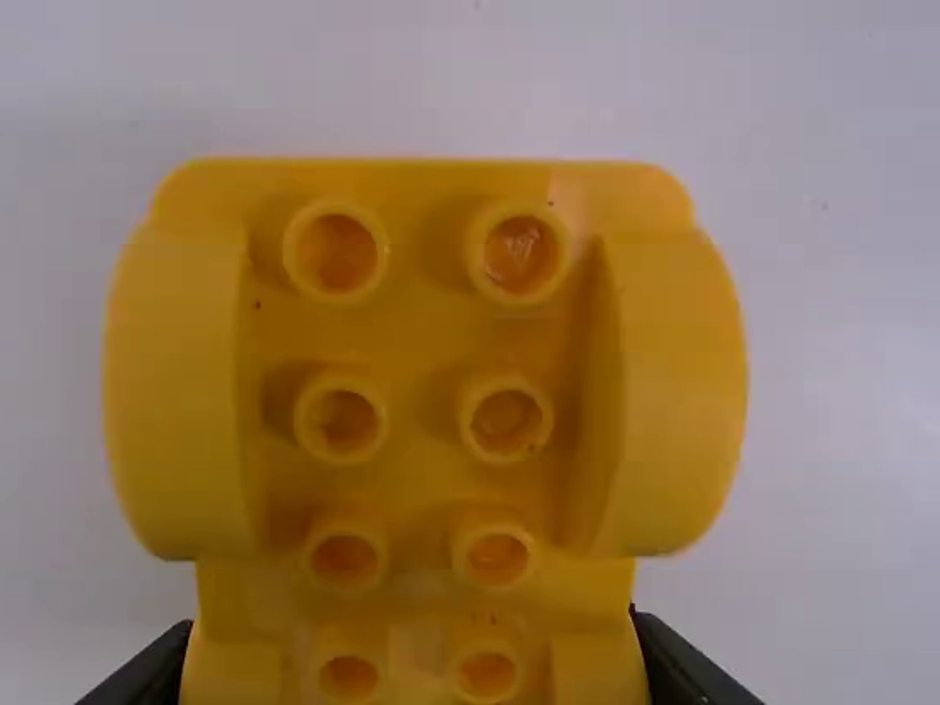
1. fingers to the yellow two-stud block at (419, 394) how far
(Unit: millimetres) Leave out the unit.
44
